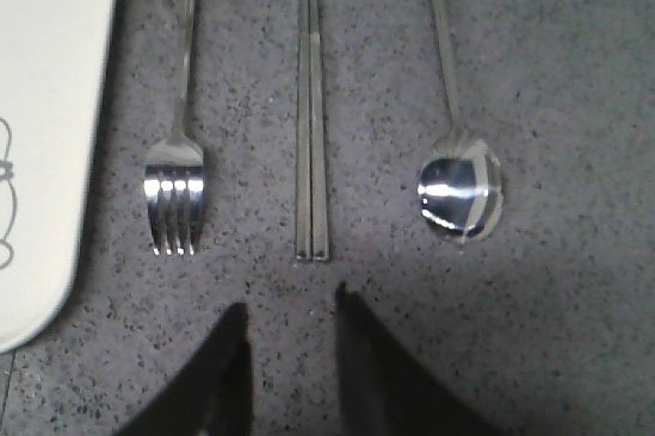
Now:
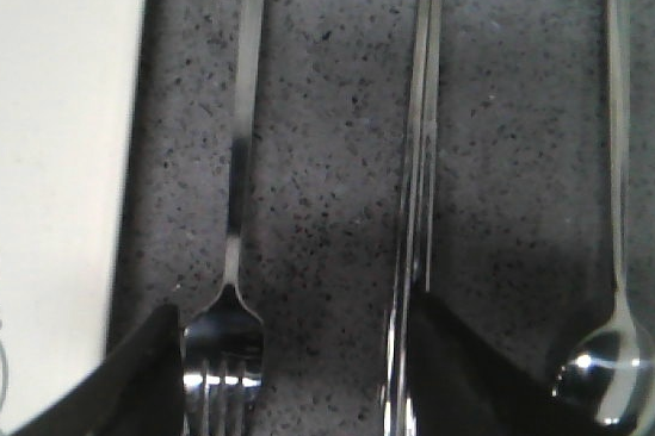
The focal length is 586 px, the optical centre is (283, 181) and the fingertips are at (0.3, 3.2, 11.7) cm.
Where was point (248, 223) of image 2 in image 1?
[192, 105]
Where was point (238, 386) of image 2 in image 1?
[185, 191]
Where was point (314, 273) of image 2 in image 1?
[241, 133]
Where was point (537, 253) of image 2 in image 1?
[401, 110]
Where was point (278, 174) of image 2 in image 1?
[213, 75]
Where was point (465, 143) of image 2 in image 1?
[342, 49]
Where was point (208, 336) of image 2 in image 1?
[162, 163]
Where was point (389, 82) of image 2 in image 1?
[286, 18]
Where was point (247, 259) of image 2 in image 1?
[193, 127]
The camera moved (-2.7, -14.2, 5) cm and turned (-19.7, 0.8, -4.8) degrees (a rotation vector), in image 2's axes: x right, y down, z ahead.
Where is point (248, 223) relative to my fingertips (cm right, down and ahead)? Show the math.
In image 1: (192, 105)
Lens distortion: small
With the camera's turn undone = (192, 105) rotated by (19.7, -0.8, 4.8) degrees = (189, -128)
Shift in y = -128 - 223 = -351 px
Pixels from centre = -128 - 181 = -309 px
Depth = (focal length × move down - pixels from centre × move ahead) / shift = (586 × (-14.2) - (-309) × 5) / (-351) = (-8321.2 - (-1545)) / (-351) = -6776.2 / (-351) = 19.3 cm
Right of the camera = (x - centre x) × depth / focal length = (248 - 283) × 19.3 / 586 = -1.2 cm
Down from the camera = (y - centre y) × depth / focal length = (223 - 181) × 19.3 / 586 = 1.4 cm
From the fingertips = (right, down, depth) - fingertips = (-1.2, 1.4, 19.3) - (0.3, 3.2, 11.7) = (-1.5, -1.8, 7.6) cm
Between the fingers? no
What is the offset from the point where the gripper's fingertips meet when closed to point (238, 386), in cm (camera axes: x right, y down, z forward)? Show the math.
In image 1: (185, 191)
Lens distortion: small
With the camera's turn undone = (185, 191) rotated by (19.7, -0.8, 4.8) degrees = (179, -27)
Shift in y = -27 - 386 = -413 px
Pixels from centre = -27 - 181 = -208 px
Depth = (focal length × move down - pixels from centre × move ahead) / shift = (586 × (-14.2) - (-208) × 5) / (-413) = (-8321.2 - (-1040)) / (-413) = -7281.2 / (-413) = 17.6 cm
Right of the camera = (x - centre x) × depth / focal length = (238 - 283) × 17.6 / 586 = -1.4 cm
Down from the camera = (y - centre y) × depth / focal length = (386 - 181) × 17.6 / 586 = 6.2 cm
From the fingertips = (right, down, depth) - fingertips = (-1.4, 6.2, 17.6) - (0.3, 3.2, 11.7) = (-1.7, 3.0, 5.9) cm
Between the fingers? no
